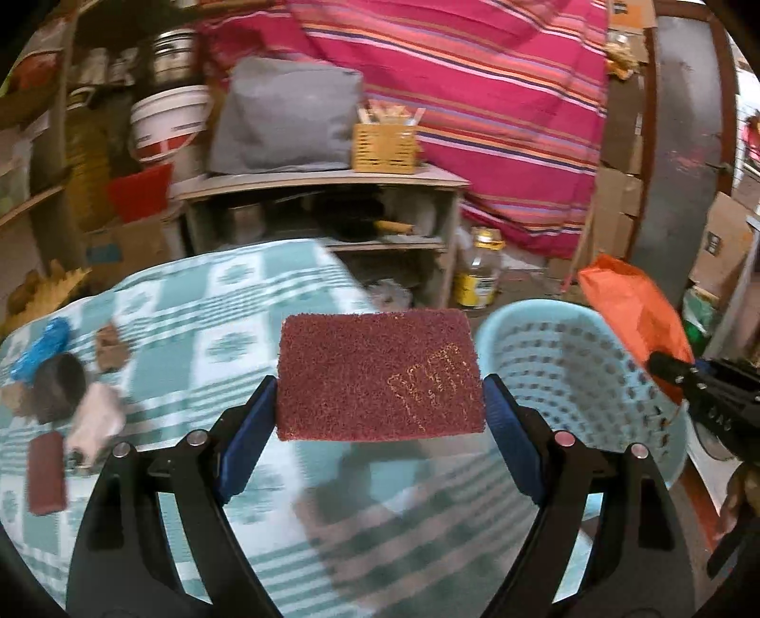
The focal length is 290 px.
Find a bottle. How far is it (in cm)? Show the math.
Position in the image: (479, 269)
Edges: (470, 308), (487, 228)
Size in pixels = sqrt((487 - 470)**2 + (308 - 228)**2) = 82 px
Actual size ~ 31.3 cm
Depth = focal length * actual size / size in pixels = 290 * 31.3 / 82 = 110.7 cm
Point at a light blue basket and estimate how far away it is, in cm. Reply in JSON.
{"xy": [555, 352], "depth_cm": 32.3}
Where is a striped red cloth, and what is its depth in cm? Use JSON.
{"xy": [510, 80], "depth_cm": 83.5}
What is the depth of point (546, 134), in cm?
97.0
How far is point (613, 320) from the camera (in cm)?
18.4
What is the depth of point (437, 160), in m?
0.991
